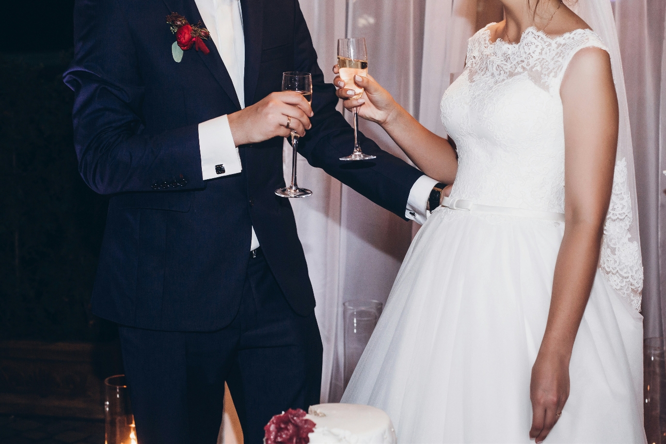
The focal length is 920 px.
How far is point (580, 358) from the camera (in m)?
1.49
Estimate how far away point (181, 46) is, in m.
1.63
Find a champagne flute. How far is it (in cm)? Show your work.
Location: (307, 92)
Opposite edges: (292, 196), (299, 73)
Span in the image = sqrt((299 - 292)^2 + (196 - 73)^2) = 123 px
Actual span: about 22.0 cm
Depth = focal length * actual span / span in the image = 920 * 22.0 / 123 = 164.6 cm
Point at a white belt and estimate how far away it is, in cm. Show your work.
Location: (500, 210)
Opposite edges: (441, 202), (563, 218)
Span in the image = sqrt((563 - 441)^2 + (218 - 202)^2) = 123 px
Actual span: about 21.5 cm
Depth = focal length * actual span / span in the image = 920 * 21.5 / 123 = 160.8 cm
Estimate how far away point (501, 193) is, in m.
1.61
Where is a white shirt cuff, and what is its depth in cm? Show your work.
Location: (218, 149)
Opposite edges: (213, 119), (222, 176)
Span in the image = sqrt((222 - 213)^2 + (176 - 119)^2) = 58 px
Actual span: about 10.2 cm
Depth = focal length * actual span / span in the image = 920 * 10.2 / 58 = 161.8 cm
